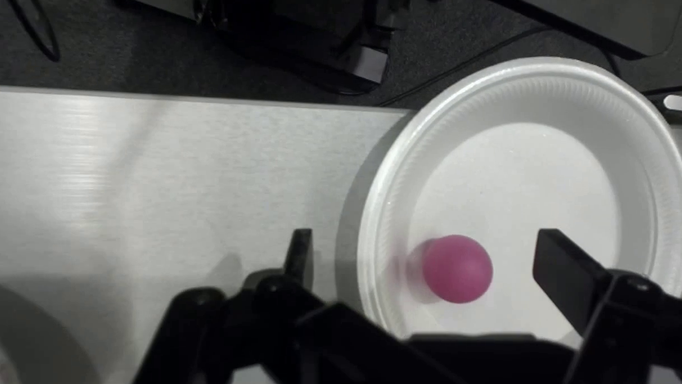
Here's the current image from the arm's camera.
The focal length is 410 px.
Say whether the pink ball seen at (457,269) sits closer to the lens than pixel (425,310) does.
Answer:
Yes
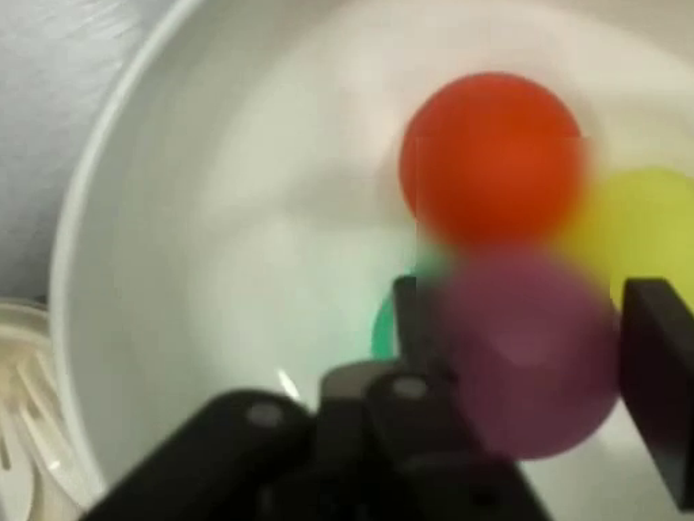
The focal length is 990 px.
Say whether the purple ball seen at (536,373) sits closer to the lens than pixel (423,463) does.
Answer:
No
